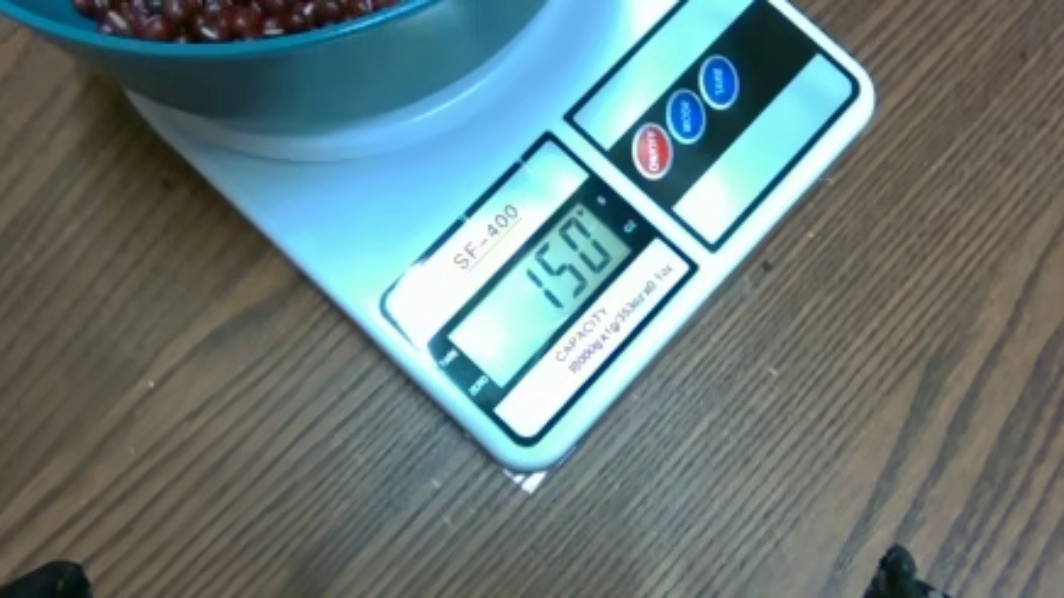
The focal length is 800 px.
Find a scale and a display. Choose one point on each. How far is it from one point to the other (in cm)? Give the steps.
Scale: pixel (521, 220), depth ≈ 21.4 cm
Display: pixel (569, 262), depth ≈ 21.3 cm
Gap across the image ≈ 1.7 cm
Depth gap = 21.4 - 21.3 = 0.1 cm
Straight-line distance = √(gap across the image² + depth gap²) = √(1.7² + 0.1²) = 1.7 cm
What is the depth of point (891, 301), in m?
0.224
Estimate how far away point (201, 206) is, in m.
0.242
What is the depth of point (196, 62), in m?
0.140
